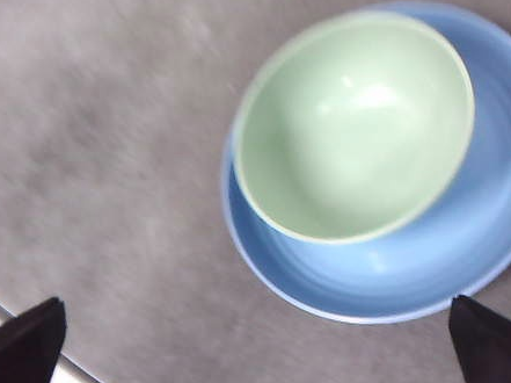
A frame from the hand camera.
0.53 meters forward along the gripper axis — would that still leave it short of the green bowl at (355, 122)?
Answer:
no
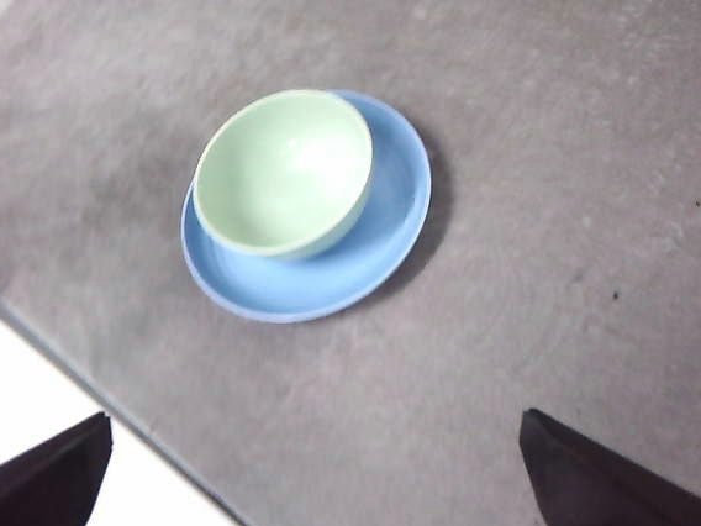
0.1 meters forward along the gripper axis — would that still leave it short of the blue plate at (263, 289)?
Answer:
yes
